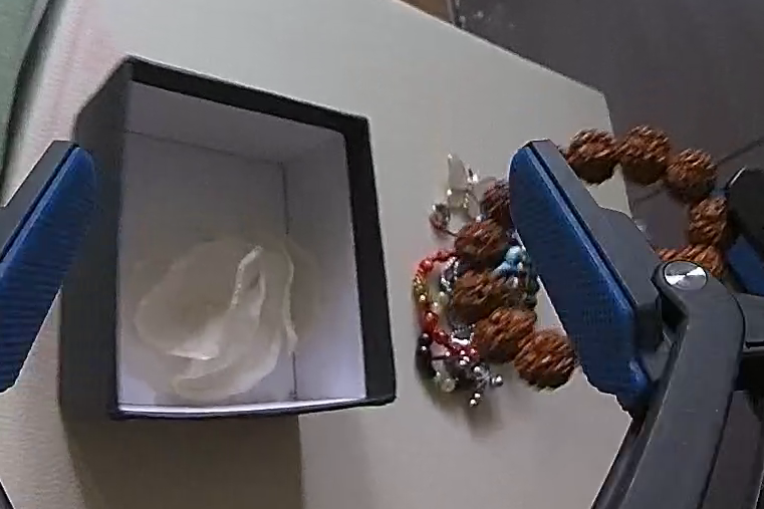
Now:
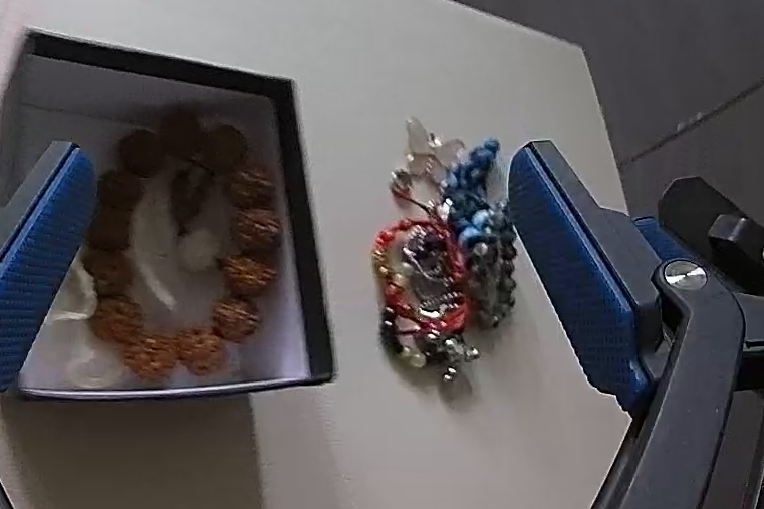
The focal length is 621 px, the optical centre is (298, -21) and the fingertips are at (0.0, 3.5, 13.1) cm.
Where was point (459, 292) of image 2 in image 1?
[487, 321]
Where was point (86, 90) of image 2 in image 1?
[181, 119]
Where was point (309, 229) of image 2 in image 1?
[379, 262]
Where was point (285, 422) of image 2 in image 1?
[329, 442]
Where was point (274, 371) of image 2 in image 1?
[326, 393]
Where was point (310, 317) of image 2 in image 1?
[371, 344]
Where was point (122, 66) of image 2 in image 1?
[214, 97]
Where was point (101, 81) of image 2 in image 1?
[195, 110]
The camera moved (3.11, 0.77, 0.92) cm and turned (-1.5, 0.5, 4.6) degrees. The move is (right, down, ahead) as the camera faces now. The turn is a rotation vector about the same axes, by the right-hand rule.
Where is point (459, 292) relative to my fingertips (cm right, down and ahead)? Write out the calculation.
Match in image 1: (487, 321)
Lens distortion: too large to triangulate
Estimated depth ≈ 27.5 cm
Right of the camera ≈ 8.1 cm
Down from the camera ≈ 15.6 cm
From the fingertips = (right, down, depth) - fingertips = (8.1, 15.6, 27.5) - (0.0, 3.5, 13.1) = (8.1, 12.1, 14.4) cm
If I closed now, would that point be between the fingertips? no
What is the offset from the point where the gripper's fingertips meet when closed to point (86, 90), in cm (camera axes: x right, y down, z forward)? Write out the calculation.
Match in image 1: (181, 119)
Lens distortion: too large to triangulate
Estimated depth ≈ 21.3 cm
Right of the camera ≈ -7.7 cm
Down from the camera ≈ 4.0 cm
From the fingertips = (right, down, depth) - fingertips = (-7.7, 4.0, 21.3) - (0.0, 3.5, 13.1) = (-7.7, 0.5, 8.2) cm
If I closed now, would that point be between the fingertips? no
